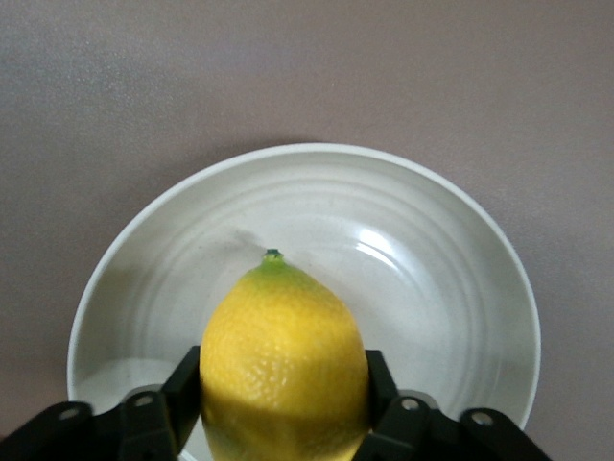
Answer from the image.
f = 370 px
Estimate the depth separation of the surface at column 368, row 230 relative to the surface at column 338, row 380. Use centimetres. Just the number. 4.0
Depth estimate for the surface at column 361, row 84, please. Use centimetres. Just the number. 15.9
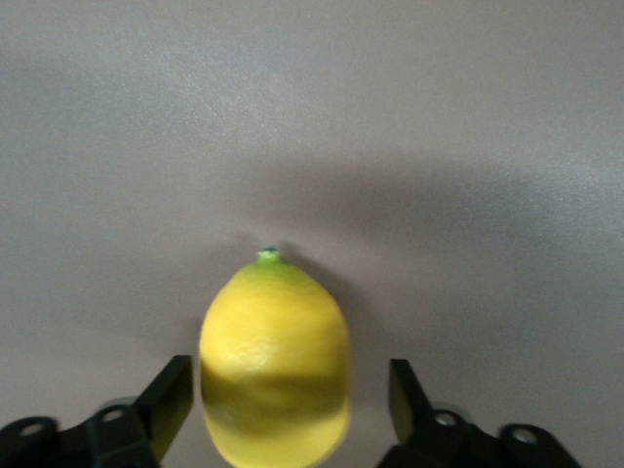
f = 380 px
Depth estimate for the lemon at column 274, row 367, please. Use centimetres. Just the number. 12.9
